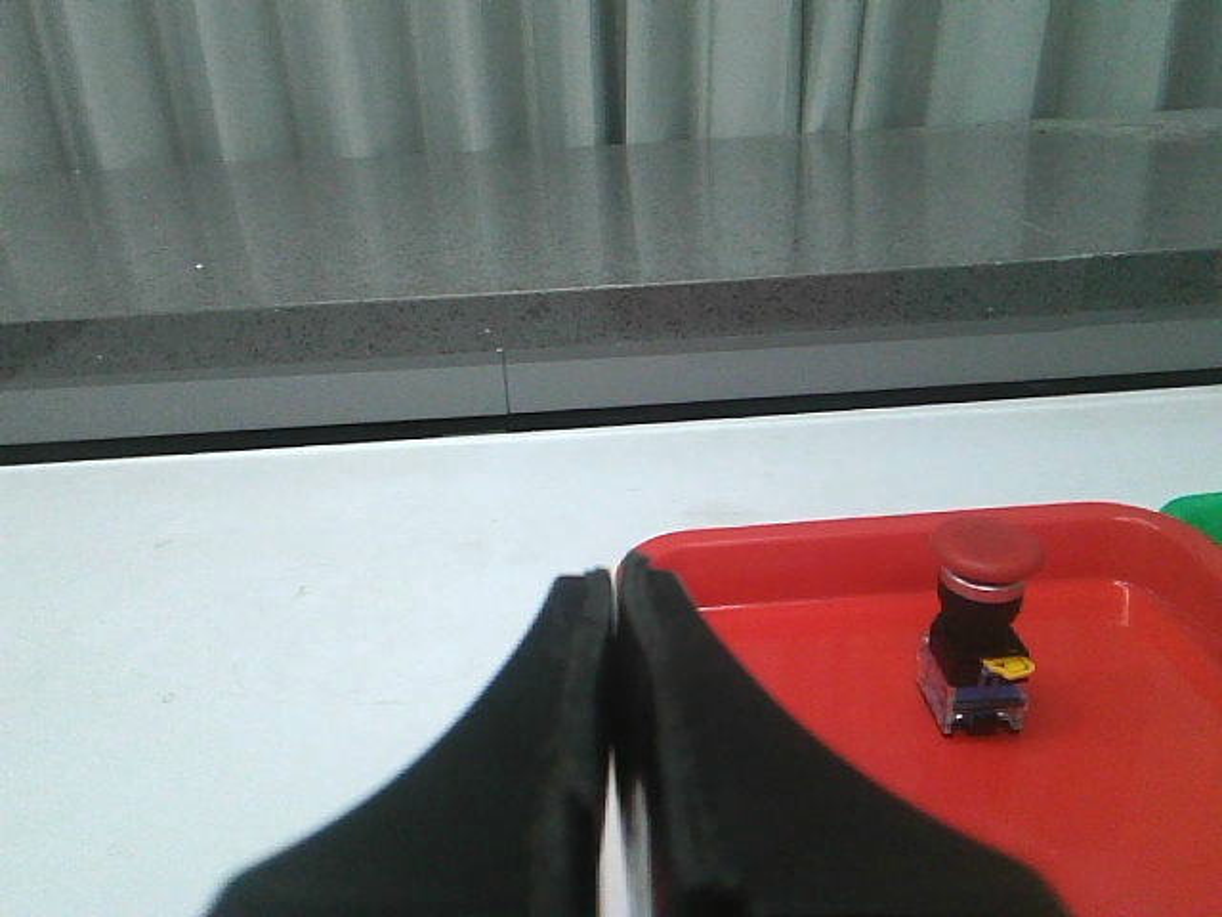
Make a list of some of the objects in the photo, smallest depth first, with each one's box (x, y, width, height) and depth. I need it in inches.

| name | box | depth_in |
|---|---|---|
| red plastic tray | [640, 504, 582, 413] | 13.1 |
| grey curtain | [0, 0, 1222, 174] | 42.7 |

